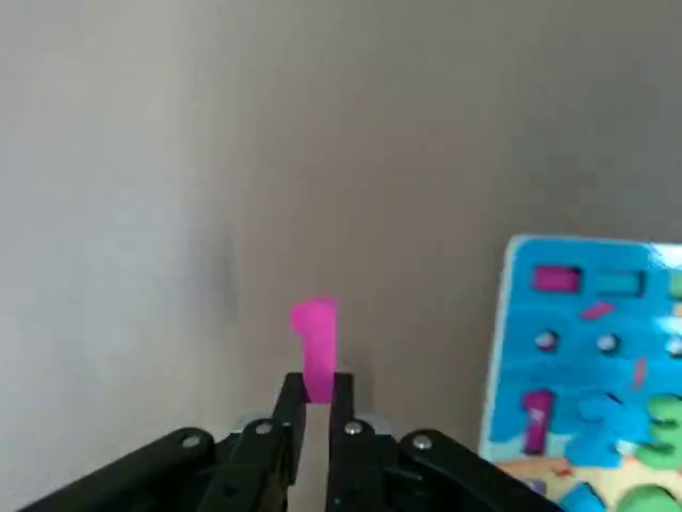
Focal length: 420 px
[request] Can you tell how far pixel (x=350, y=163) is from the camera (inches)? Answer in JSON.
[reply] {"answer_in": 7.7}
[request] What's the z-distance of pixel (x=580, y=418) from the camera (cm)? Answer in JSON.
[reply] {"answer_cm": 21.0}
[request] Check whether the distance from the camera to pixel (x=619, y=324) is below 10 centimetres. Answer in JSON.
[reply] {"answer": false}
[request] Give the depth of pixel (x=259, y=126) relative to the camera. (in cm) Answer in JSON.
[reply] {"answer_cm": 19.3}
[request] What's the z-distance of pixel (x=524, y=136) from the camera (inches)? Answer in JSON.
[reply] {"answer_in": 7.6}
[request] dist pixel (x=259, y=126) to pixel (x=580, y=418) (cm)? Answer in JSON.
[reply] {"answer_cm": 21.6}
